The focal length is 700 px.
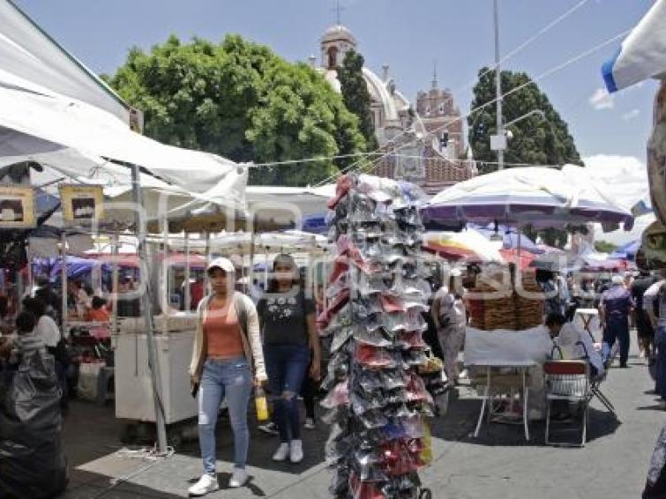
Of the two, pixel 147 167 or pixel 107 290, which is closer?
pixel 147 167

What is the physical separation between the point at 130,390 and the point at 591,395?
4.71 meters

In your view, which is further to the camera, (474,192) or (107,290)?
(107,290)

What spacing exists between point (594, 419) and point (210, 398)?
469 cm

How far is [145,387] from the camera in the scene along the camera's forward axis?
6707 millimetres

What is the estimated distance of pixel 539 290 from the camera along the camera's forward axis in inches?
304

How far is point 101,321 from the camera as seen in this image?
12.0 metres

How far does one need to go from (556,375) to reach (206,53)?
22.7 metres

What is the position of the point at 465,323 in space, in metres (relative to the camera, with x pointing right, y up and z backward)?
(1.98, -1.10, -10.41)

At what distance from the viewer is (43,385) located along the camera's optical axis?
17.2 ft

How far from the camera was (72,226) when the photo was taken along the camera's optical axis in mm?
6044

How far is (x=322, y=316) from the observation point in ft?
14.8

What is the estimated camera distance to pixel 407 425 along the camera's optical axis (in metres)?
4.29

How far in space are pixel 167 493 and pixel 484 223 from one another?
6484 millimetres

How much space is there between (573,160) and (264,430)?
4525cm

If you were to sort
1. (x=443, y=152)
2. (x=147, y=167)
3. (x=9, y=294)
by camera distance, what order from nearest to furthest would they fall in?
(x=147, y=167) → (x=9, y=294) → (x=443, y=152)

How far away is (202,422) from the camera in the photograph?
213 inches

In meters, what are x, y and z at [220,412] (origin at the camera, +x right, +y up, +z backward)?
(-1.21, -1.75, -7.51)

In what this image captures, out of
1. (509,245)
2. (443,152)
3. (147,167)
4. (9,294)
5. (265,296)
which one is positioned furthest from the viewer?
(443,152)

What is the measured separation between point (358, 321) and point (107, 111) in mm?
2632

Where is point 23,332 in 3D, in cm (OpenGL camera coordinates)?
(-302, -81, -682)

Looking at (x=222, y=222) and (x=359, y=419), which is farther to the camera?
(x=222, y=222)

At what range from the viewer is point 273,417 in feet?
23.8
